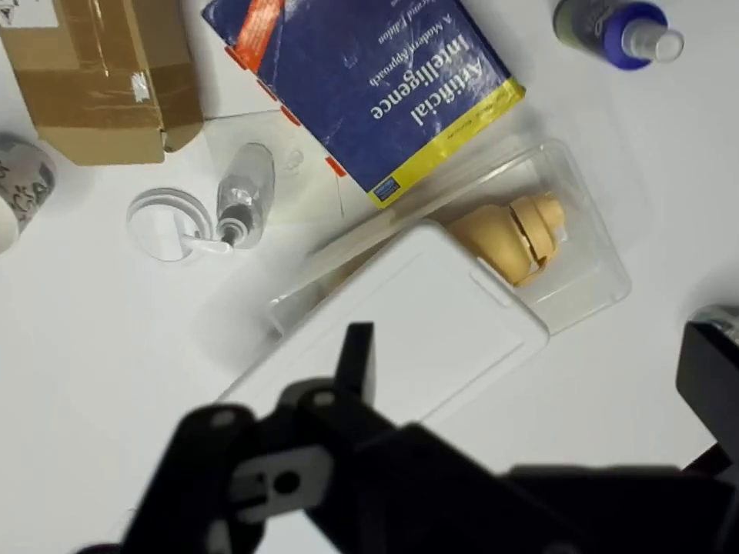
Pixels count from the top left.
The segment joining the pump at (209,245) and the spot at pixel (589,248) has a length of 0.400 m.
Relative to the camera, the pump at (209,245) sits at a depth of 0.467 m.
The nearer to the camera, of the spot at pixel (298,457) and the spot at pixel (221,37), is the spot at pixel (298,457).
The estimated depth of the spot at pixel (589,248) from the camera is 0.613 m.
